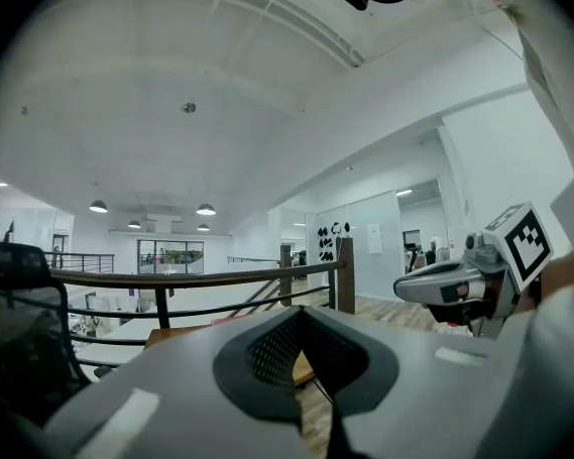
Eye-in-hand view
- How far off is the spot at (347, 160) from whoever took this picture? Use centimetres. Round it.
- around 159 centimetres
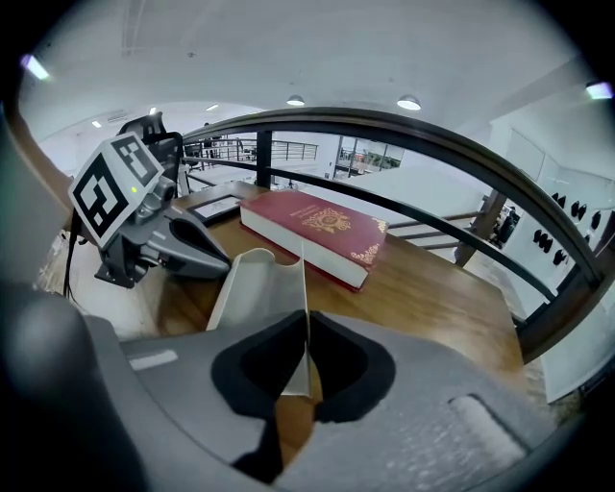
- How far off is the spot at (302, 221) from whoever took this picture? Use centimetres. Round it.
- around 24 centimetres
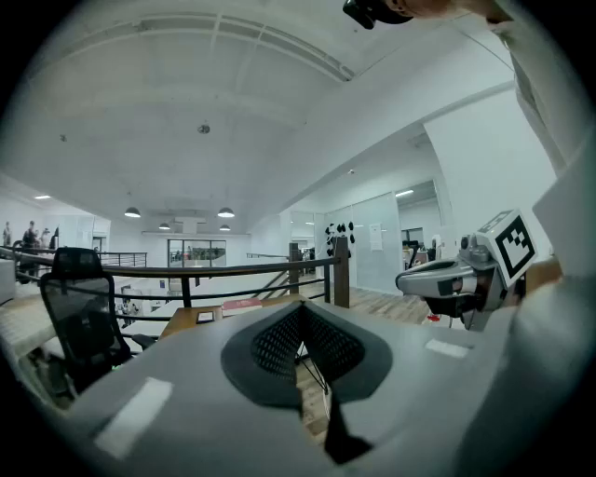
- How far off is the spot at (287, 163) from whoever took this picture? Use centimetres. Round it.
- around 281 centimetres
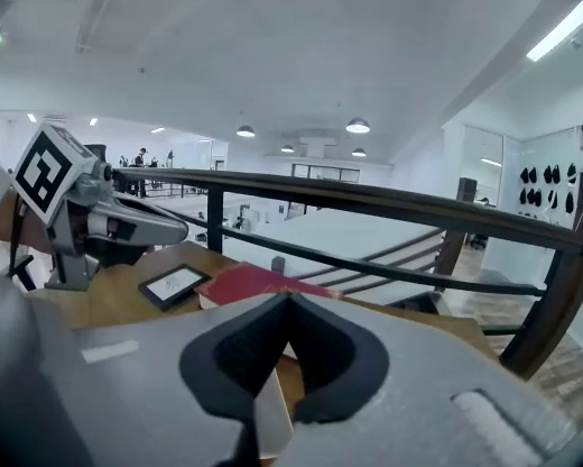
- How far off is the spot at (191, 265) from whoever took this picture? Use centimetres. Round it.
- around 48 centimetres
